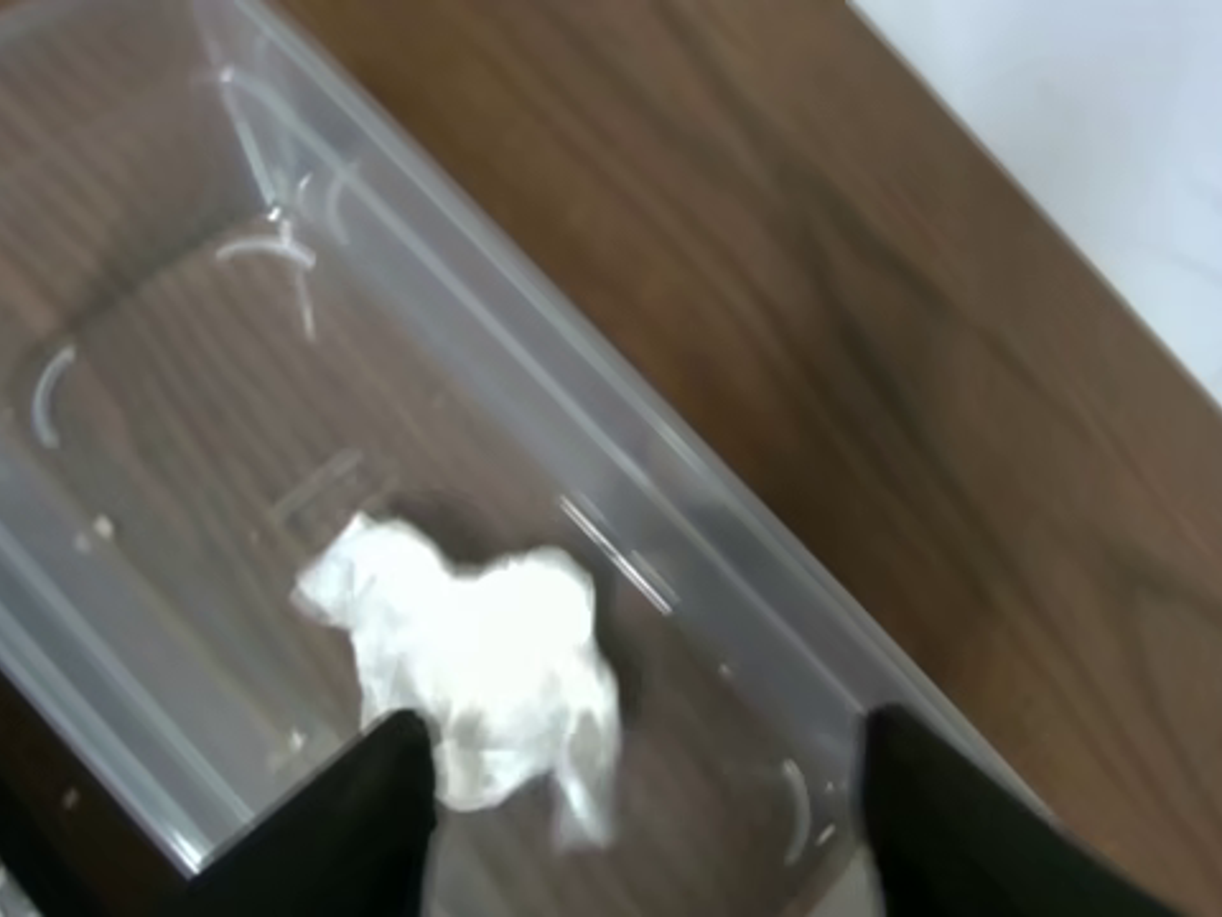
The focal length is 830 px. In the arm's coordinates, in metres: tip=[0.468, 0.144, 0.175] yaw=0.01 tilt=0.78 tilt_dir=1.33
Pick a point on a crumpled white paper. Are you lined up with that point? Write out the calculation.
Crumpled white paper: at (474, 648)
Where the gripper would land if lowered straight down: (508, 724)
Gap right in the image ≈ -0.012 m
Gap up in the image ≈ 0.022 m
Image right, in the arm's axes = (cos(yaw), sin(yaw)) = (cos(0.01), sin(0.01)) = (1.000, 0.010)
Image up, in the arm's axes = (-sin(yaw), cos(yaw)) = (-0.010, 1.000)
Move = gap right × image right + gap up × image up = -0.012 × (1.000, 0.010) + 0.022 × (-0.010, 1.000) = (-0.012, 0.022) m
Goal = tip + move = (0.468, 0.144) + (-0.012, 0.022) = (0.456, 0.166) m
Length of the move = √((-0.012)² + 0.022²) = 0.025 m
Lined up (within 0.02 m)? 0.025 ≥ 0.02, so no
